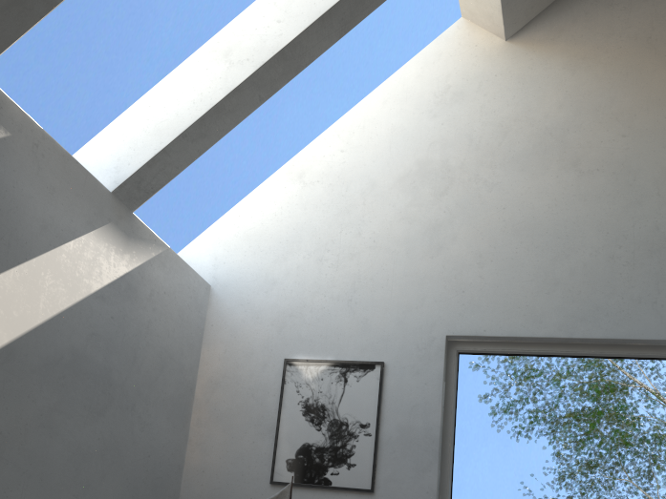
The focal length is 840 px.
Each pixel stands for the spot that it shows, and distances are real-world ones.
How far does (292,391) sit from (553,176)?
60.5 inches

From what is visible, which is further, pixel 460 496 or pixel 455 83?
pixel 455 83

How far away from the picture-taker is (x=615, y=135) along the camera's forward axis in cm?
390

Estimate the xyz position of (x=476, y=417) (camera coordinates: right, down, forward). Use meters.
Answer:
(0.62, 0.73, 3.62)

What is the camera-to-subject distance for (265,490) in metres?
3.63

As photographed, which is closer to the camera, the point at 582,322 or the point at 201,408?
the point at 582,322

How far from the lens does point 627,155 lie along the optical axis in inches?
151

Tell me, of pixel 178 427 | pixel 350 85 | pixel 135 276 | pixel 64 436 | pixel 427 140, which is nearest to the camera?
pixel 64 436

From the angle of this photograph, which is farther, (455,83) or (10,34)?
(455,83)

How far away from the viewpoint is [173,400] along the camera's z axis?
3694mm

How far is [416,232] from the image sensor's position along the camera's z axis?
3.96 meters

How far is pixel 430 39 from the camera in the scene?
12.0 meters

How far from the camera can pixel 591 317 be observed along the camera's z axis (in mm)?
3584

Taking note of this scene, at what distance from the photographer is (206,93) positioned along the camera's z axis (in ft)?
10.9

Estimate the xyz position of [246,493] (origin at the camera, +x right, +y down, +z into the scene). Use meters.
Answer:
(-0.40, 1.09, 3.65)

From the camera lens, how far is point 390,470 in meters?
3.53

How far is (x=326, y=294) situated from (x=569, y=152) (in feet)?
4.20

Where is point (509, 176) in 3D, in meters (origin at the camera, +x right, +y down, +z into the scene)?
(0.81, -0.33, 3.95)

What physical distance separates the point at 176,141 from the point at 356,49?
912 cm

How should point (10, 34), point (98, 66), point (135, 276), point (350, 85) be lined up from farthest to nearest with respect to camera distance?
point (350, 85), point (98, 66), point (135, 276), point (10, 34)

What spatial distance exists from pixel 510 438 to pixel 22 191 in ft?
7.19

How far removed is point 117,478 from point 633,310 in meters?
2.23

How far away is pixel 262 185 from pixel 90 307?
1.44 meters
